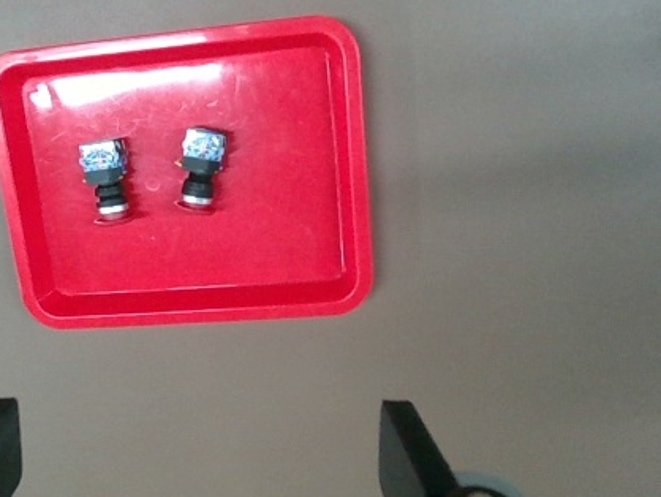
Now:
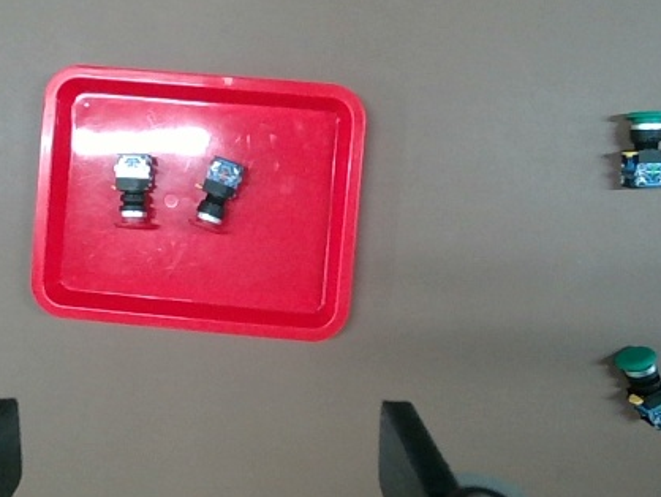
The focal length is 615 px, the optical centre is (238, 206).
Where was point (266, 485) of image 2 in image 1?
[314, 460]
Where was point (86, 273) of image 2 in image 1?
[79, 275]
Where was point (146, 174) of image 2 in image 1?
[116, 163]
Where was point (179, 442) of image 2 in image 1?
[214, 431]
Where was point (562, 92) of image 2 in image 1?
out of view
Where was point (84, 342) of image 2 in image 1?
[95, 346]
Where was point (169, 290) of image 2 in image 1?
[172, 280]
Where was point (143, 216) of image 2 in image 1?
[123, 208]
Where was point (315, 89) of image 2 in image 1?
[291, 26]
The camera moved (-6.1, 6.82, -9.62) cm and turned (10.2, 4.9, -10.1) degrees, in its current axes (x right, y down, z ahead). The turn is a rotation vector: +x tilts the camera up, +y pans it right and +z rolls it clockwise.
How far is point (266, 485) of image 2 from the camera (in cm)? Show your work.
Match in image 1: (314, 460)
Lens distortion: small
With the camera's turn undone = (314, 460) rotated by (-10.2, -4.9, 10.1) degrees = (206, 604)
Disparity in y = 604 − 485 = 119 px
Pixels from centre = 604 − 206 = 398 px
Depth = (focal length × move down − pixels from centre × move ahead) / disparity = (615 × 6.82 − 398 × (-9.62)) / 119 = (4194.3 − (-3828.76)) / 119 = 8023.06 / 119 = 67.4 cm
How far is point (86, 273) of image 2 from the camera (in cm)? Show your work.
Match in image 1: (79, 275)
Lens distortion: small
With the camera's turn undone = (79, 275) rotated by (-10.2, -4.9, 10.1) degrees = (-5, 356)
Disparity in x = -5 − 86 = -91 px
Pixels from centre = -5 − 238 = -243 px
Depth = (focal length × move right − pixels from centre × move ahead) / disparity = (615 × (-6.1) − (-243) × (-9.62)) / (-91) = (-3751.5 − 2337.66) / (-91) = -6089.16 / (-91) = 66.9 cm
